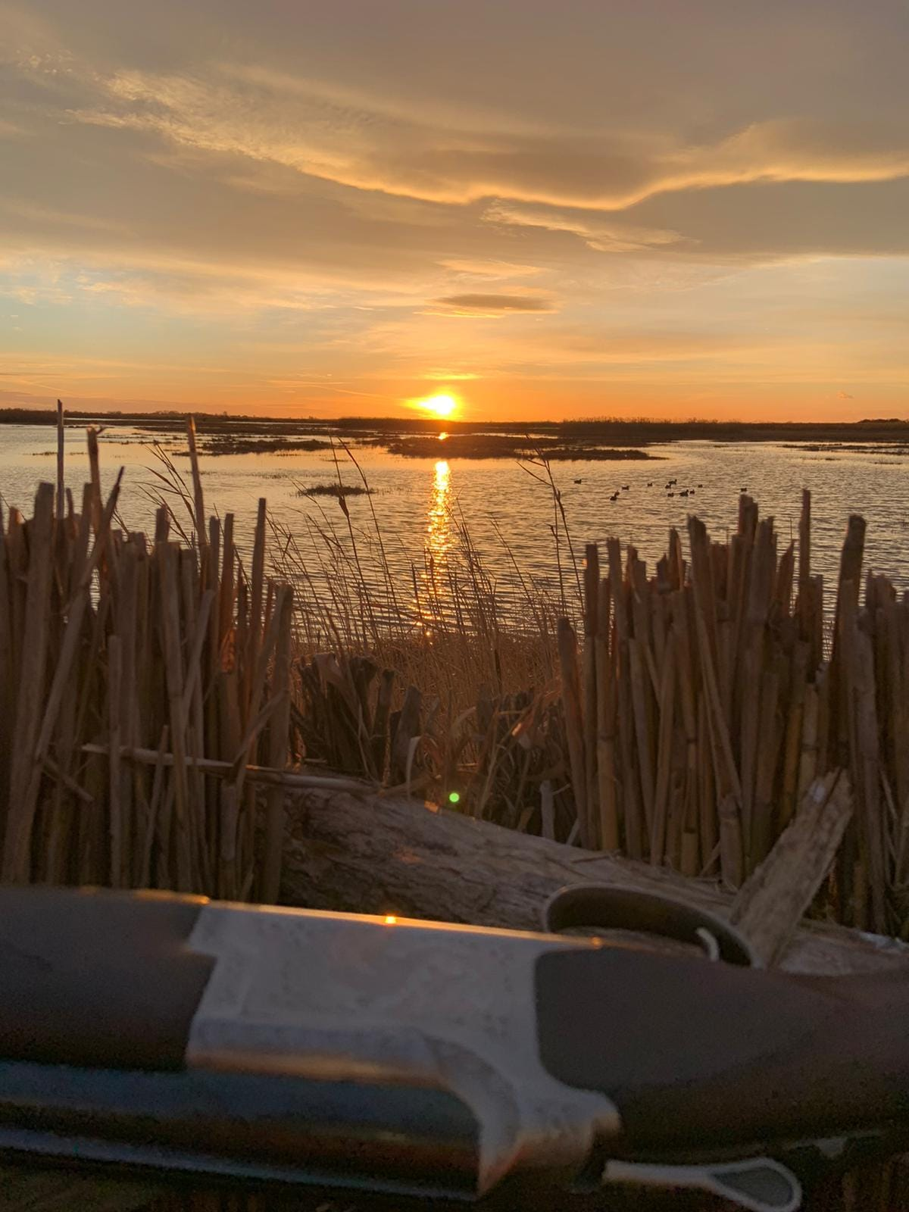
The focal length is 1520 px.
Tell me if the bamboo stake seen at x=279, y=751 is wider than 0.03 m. No
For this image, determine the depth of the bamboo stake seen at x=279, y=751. 1.67 m or so.
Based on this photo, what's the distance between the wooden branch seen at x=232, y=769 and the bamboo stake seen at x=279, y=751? Estimated: 0.07 m.
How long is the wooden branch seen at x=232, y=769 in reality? It's about 0.31 m long.
